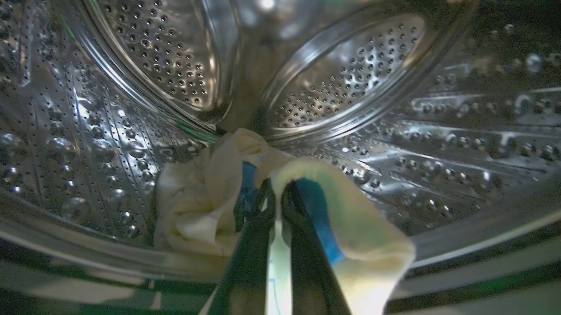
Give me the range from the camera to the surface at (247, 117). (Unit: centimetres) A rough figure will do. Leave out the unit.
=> 35
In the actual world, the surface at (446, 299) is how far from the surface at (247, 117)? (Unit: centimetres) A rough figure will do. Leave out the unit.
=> 31
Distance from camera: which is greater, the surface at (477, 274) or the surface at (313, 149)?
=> surface at (313, 149)
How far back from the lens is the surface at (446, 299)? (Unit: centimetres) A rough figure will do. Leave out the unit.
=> 13
